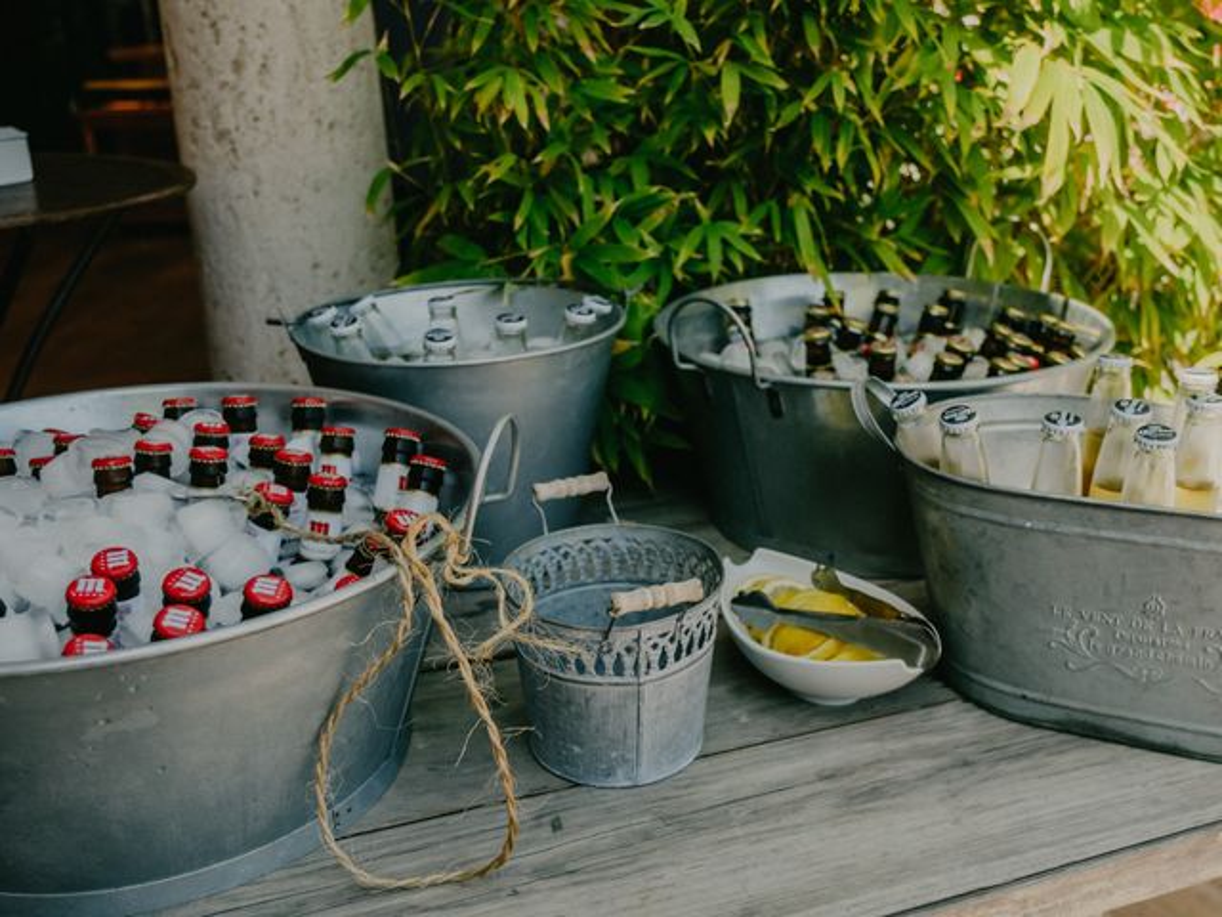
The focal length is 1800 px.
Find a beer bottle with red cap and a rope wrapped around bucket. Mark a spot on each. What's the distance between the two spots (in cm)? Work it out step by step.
Beer bottle with red cap: at (394, 467), depth ≈ 129.2 cm
Rope wrapped around bucket: at (459, 652), depth ≈ 105.6 cm
Offset in the image plane ≈ 12.7 cm
Depth offset = 129.2 − 105.6 = 23.6 cm
Straight-line distance = √(offset in the image plane² + depth offset²) = √(12.7² + 23.6²) = 26.8 cm
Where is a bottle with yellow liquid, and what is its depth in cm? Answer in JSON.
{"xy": [1102, 404], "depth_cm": 131.6}
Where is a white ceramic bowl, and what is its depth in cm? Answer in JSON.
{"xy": [810, 669], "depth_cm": 127.1}
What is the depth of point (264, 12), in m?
1.677
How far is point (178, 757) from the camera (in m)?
1.065
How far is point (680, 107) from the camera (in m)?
1.600
